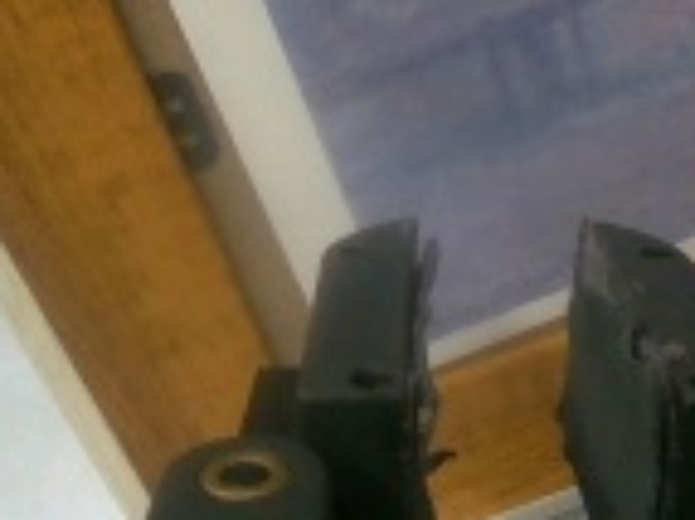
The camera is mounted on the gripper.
does the spot at column 386, row 425 sit further than 100 mm away from the lens
=> no
the spot at column 634, row 289 vs the spot at column 36, row 459, which is further away
=> the spot at column 36, row 459
What's the camera depth reading for the spot at column 201, row 454?
=> 74 mm
Which is the more faraway one, the spot at column 70, row 502 or the spot at column 643, row 464?
=> the spot at column 70, row 502
Please give distance of the spot at column 643, row 464 from the spot at column 70, row 502.
=> 143 mm
need distance the spot at column 386, row 425 to the spot at column 201, row 454
=> 13 mm
distance the spot at column 634, row 289 and the spot at column 36, row 459
=> 147 mm
